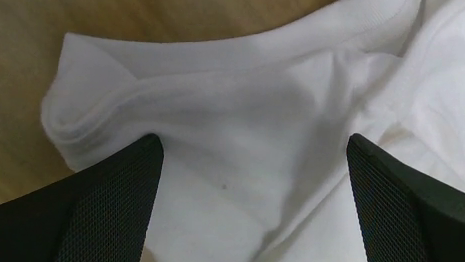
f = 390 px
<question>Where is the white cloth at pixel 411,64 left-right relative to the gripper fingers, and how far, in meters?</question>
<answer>0.067 m right</answer>
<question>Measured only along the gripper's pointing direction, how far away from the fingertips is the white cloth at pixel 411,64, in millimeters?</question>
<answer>34 mm</answer>
